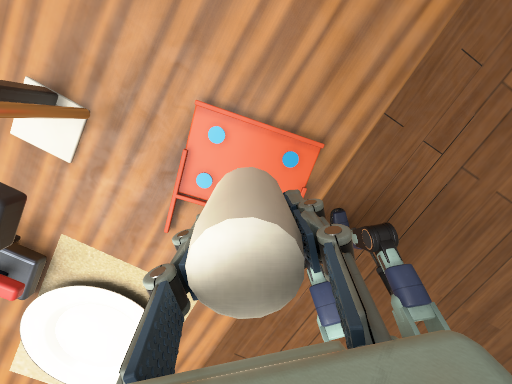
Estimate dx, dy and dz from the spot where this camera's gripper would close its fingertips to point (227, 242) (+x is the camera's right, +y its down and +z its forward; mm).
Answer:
(-8, -4, -77)

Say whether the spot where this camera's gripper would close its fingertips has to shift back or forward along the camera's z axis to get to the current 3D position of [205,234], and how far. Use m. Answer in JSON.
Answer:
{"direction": "back", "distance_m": 0.073}

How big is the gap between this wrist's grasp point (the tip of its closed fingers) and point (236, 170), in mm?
44

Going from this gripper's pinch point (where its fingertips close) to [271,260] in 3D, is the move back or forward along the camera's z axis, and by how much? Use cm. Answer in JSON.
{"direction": "back", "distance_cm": 7.4}

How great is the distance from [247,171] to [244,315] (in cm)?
9.7

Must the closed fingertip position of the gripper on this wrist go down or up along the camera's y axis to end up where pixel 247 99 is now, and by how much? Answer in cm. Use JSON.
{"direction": "up", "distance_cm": 17.5}

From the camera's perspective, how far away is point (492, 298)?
151.0cm

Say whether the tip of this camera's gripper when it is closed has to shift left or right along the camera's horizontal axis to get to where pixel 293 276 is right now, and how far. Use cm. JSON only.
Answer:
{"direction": "right", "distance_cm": 2.0}

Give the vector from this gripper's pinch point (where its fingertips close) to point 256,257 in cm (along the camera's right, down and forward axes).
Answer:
(0.4, 0.3, -7.4)

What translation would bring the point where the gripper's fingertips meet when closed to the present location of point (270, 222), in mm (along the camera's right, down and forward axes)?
(10, -12, -74)

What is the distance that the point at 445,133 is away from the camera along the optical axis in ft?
3.864

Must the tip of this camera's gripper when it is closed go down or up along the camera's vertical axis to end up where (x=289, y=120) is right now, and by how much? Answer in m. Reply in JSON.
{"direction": "up", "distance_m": 0.144}

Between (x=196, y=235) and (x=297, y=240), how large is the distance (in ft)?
0.149

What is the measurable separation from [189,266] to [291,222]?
0.166 ft

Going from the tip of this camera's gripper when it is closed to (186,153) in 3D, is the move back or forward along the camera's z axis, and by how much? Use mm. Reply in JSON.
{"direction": "forward", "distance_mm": 206}

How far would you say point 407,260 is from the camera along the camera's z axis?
4.611 feet

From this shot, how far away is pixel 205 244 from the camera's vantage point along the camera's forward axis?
0.094m

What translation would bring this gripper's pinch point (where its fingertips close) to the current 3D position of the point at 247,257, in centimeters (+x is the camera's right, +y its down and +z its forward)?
(0.0, 0.3, -7.5)

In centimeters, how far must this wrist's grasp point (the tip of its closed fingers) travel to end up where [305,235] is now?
6.0

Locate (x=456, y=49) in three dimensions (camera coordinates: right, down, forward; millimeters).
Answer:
(941, -669, 1062)
